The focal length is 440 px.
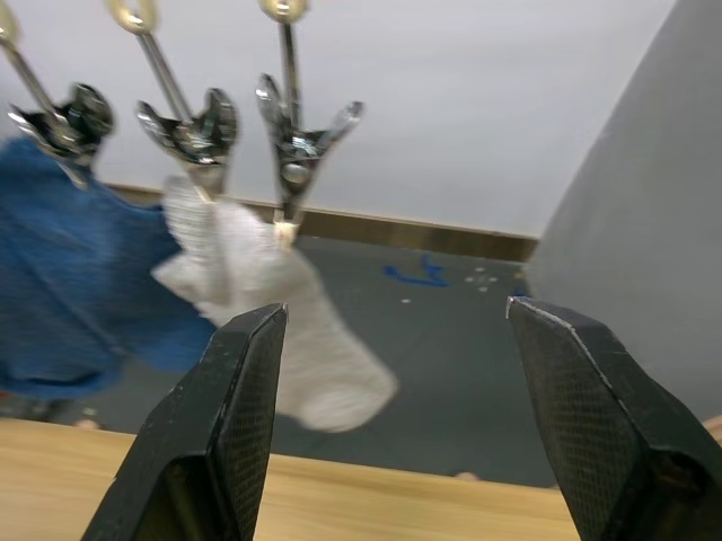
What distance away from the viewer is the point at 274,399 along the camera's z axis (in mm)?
89

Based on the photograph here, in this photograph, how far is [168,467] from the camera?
0.057 metres

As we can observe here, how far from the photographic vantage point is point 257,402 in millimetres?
76

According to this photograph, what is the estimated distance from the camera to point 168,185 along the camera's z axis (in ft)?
0.688

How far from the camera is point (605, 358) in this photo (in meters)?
0.070

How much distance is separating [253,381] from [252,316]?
0.063ft

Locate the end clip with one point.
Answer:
(296, 141)

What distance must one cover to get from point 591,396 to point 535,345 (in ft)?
0.071

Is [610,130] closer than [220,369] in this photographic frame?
No

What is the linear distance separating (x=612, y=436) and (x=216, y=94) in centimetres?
18.9

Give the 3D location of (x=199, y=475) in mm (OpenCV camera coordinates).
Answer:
(-22, 28, 59)

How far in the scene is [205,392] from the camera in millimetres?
67

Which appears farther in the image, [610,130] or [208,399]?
[610,130]

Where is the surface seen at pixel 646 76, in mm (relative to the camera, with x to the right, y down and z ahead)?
(495, -339, 760)

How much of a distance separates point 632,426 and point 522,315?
0.039 metres

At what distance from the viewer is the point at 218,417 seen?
0.204 ft

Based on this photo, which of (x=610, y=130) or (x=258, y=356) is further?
(x=610, y=130)

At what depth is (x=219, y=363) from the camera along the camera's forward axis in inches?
2.84
